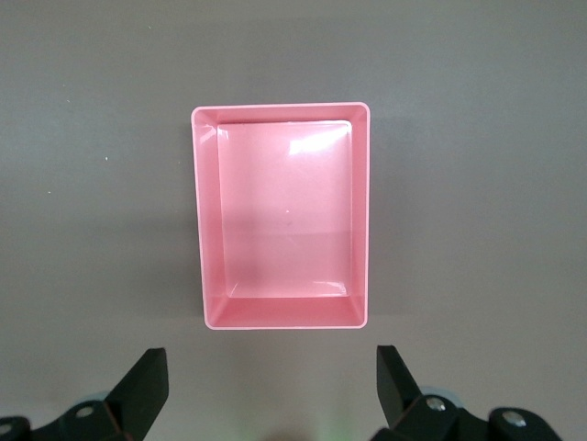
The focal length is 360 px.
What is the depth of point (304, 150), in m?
0.578
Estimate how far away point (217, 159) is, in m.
0.586
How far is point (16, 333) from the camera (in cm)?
65.1
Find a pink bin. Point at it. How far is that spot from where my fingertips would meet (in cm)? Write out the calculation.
Where the fingertips would meet: at (272, 351), depth ≈ 16.4 cm
Pink bin: at (282, 169), depth ≈ 58.5 cm
Forward = object depth − fingertip depth = 58.5 − 16.4 = 42.1 cm
Right of the fingertips ≈ -1.1 cm
Down from the fingertips ≈ -14.6 cm
Total distance = √(forward² + right² + down²) = √(42.1² + (-1.1)² + (-14.6)²) = 44.6 cm
